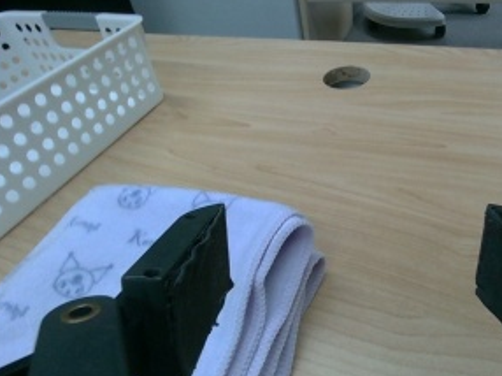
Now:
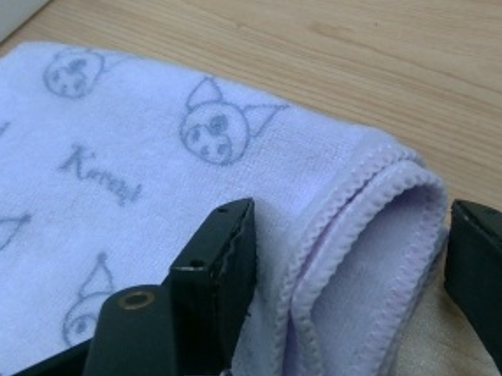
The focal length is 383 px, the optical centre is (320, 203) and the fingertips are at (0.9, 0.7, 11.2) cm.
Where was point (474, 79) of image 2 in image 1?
[343, 188]
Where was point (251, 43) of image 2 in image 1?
[221, 177]
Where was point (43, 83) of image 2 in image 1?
[117, 203]
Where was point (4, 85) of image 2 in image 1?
[94, 206]
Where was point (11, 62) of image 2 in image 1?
[96, 195]
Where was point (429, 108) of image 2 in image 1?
[320, 204]
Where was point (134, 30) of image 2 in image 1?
[148, 174]
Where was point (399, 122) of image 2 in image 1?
[305, 212]
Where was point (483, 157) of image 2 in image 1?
[347, 225]
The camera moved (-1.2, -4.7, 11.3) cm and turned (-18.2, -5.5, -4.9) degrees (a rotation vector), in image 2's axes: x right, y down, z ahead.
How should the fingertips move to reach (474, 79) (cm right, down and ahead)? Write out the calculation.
Same point in image 1: (343, 188)
Lens distortion: small
With the camera's turn undone = (343, 188) rotated by (18.2, 5.5, 4.9) degrees = (390, 63)
Parallax in x = 390 − 474 = -84 px
Pixels from centre = 390 − 320 = 70 px
Depth = (focal length × move right − pixels from centre × move ahead) / parallax = (383 × (-1.2) − 70 × 11.3) / (-84) = (-459.6 − 791) / (-84) = -1250.6 / (-84) = 14.9 cm
Right of the camera = (x − centre x) × depth / focal length = (474 − 320) × 14.9 / 383 = 6.0 cm
Down from the camera = (y − centre y) × depth / focal length = (79 − 203) × 14.9 / 383 = -4.8 cm
From the fingertips = (right, down, depth) − fingertips = (6.0, -4.8, 14.9) − (0.9, 0.7, 11.2) = (5.1, -5.5, 3.7) cm
Is that point where the fingertips would close? no
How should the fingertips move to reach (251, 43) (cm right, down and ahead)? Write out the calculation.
Same point in image 1: (221, 177)
Lens distortion: small, but there's too little parallax to triangulate reliably
Estimated depth ≈ 17.5 cm
Right of the camera = (x − centre x) × depth / focal length = (251 − 320) × 17.5 / 383 = -3.2 cm
Down from the camera = (y − centre y) × depth / focal length = (43 − 203) × 17.5 / 383 = -7.3 cm
From the fingertips = (right, down, depth) − fingertips = (-3.2, -7.3, 17.5) − (0.9, 0.7, 11.2) = (-4.1, -8.0, 6.3) cm
Is that point where the fingertips would close? no
